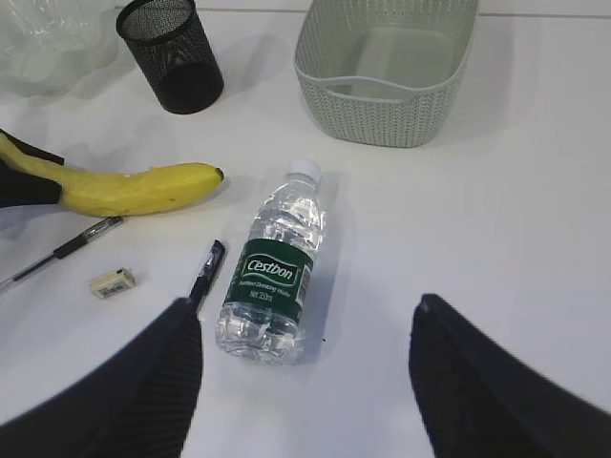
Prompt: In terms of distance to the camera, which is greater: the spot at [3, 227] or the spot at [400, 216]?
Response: The farther one is the spot at [3, 227].

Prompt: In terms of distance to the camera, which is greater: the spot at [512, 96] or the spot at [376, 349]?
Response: The farther one is the spot at [512, 96].

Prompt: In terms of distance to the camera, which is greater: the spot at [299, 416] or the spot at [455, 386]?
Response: The farther one is the spot at [299, 416].

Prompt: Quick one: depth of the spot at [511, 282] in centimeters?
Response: Looks like 37.4 centimetres.

